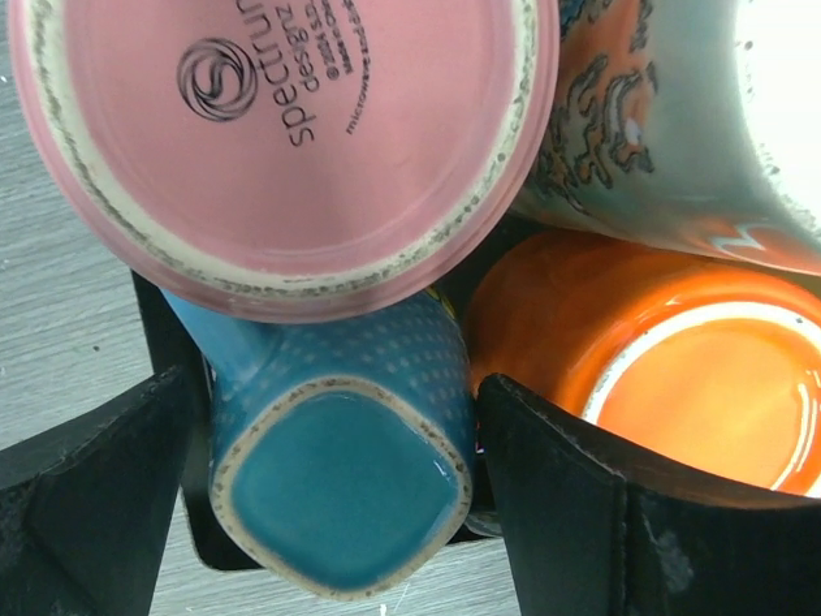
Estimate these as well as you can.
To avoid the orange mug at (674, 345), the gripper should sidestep left.
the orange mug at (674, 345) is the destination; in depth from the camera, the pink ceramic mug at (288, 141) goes farther
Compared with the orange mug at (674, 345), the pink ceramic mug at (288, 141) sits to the left in the photo.
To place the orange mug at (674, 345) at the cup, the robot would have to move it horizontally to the left in the image.
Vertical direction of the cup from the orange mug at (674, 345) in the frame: down
